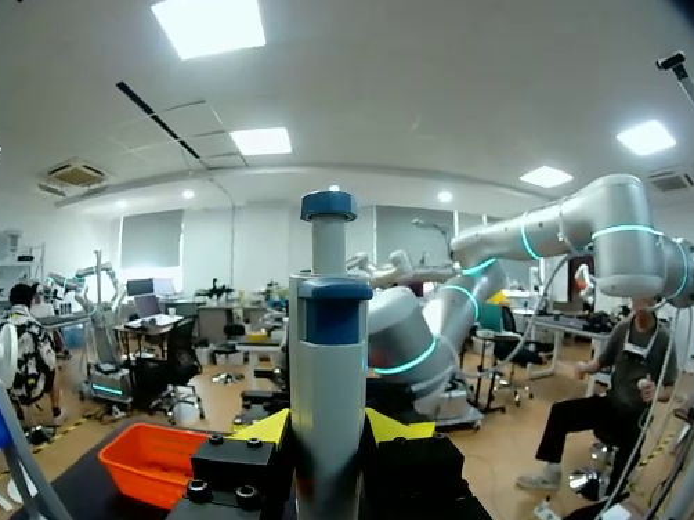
Operator: What's the additional depth of the spot at <176, 213> compared with the spot at <494, 320>?
[A] 6.17 m [B] 1.86 m [C] 2.77 m [D] 4.13 m
Robot: [C] 2.77 m
Operator: How far apart are the pipette seen at <328, 428> and the spot at <245, 152> in real space, point to point?
[A] 2.30 m [B] 3.52 m
Robot: [B] 3.52 m
Operator: What's the range from the camera to the spot at <214, 317>?
[A] 3.66 m [B] 2.03 m [C] 1.13 m
Robot: [A] 3.66 m
Operator: how far is the spot at <214, 317> from the spot at <176, 213> in real life
[A] 1.52 m [B] 2.66 m
Robot: [B] 2.66 m
Operator: Tell me the distance from the viewpoint to the pipette seen at <328, 428>.
[A] 0.08 m [B] 0.04 m
Robot: [A] 0.08 m
Operator: Compared with the spot at <332, 85>, is the spot at <245, 152> closer to the camera?
[A] Yes [B] No
Robot: [B] No
Operator: Depth estimate for the spot at <268, 159>, please.
[A] 1.01 m [B] 3.52 m [C] 1.89 m
Robot: [B] 3.52 m
